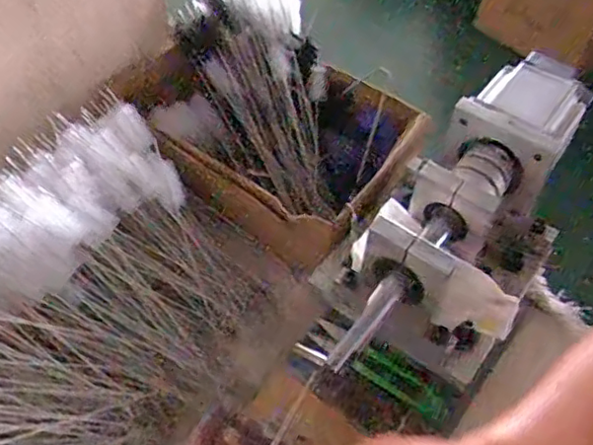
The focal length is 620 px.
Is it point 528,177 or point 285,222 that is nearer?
point 528,177

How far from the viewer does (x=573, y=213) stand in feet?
1.661

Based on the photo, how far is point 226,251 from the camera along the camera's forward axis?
1.819ft

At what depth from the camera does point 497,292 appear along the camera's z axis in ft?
1.539

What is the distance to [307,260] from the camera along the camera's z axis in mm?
548

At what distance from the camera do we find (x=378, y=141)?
61.9 centimetres

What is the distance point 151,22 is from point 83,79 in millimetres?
104

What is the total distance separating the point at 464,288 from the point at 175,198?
25.0 cm

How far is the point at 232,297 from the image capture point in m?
0.546

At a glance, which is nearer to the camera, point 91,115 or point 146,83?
point 91,115

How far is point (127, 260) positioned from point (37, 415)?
5.21 inches

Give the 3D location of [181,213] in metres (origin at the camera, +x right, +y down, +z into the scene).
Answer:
(-0.099, -0.008, 0.536)

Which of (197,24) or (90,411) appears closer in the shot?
(90,411)

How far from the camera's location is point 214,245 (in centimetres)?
55.1

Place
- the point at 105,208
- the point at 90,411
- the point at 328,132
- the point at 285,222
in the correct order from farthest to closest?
the point at 328,132
the point at 285,222
the point at 105,208
the point at 90,411

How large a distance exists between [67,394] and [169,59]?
1.163 feet

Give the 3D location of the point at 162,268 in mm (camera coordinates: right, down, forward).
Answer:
(-112, 39, 521)

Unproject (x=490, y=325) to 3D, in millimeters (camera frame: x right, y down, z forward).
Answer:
(152, 80, 484)

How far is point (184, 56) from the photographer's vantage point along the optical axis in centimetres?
64.6

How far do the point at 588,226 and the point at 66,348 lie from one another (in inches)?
16.64

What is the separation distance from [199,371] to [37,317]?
136mm

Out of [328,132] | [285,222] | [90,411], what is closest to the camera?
[90,411]

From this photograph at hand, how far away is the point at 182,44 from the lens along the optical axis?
0.648 metres
